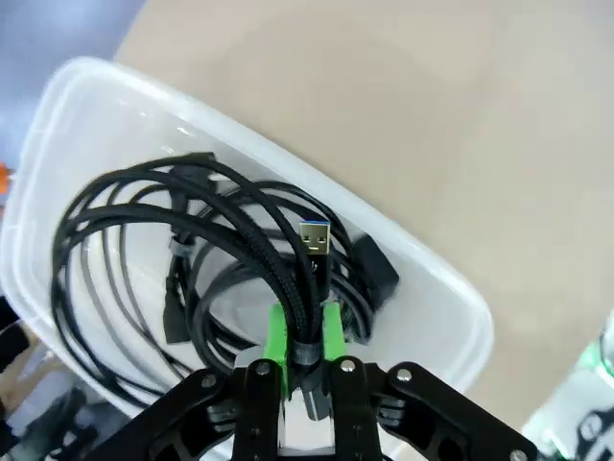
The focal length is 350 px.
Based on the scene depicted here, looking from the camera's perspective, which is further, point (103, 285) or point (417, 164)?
point (103, 285)

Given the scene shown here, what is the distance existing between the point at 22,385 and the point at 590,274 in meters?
1.940

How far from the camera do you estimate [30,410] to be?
4.107 ft

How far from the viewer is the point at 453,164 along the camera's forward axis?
0.273 meters

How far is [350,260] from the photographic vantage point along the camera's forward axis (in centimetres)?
25.7

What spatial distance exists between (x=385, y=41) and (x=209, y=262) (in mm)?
242

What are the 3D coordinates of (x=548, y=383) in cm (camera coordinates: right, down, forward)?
(27.9, 16.7, 30.5)

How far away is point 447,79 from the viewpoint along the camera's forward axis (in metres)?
0.258

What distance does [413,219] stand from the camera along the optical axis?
11.22 inches

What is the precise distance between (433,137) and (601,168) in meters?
0.194

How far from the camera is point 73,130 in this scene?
20.9cm

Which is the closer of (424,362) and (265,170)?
(265,170)

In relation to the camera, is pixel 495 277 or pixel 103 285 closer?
pixel 495 277

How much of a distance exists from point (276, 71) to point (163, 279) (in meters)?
0.214

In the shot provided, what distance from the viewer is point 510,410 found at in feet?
1.033

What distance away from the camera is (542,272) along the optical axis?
0.927 ft

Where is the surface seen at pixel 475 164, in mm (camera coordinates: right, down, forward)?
(146, -63, 271)
